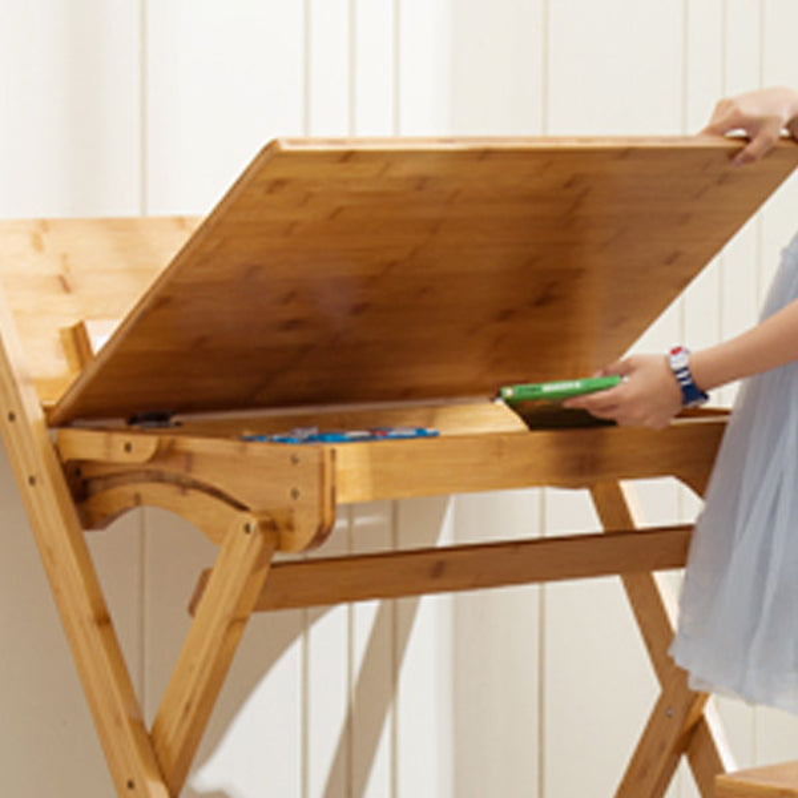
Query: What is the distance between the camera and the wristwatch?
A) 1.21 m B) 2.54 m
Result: B
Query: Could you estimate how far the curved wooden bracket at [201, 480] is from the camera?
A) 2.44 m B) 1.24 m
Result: A
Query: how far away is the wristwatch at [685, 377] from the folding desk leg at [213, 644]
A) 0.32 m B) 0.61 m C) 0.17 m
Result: B
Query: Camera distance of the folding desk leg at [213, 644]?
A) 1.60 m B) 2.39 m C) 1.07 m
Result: B
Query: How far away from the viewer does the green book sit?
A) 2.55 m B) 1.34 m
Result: A
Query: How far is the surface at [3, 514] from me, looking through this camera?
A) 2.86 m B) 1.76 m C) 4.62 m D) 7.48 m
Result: A
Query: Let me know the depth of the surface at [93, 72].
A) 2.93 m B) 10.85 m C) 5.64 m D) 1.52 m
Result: A
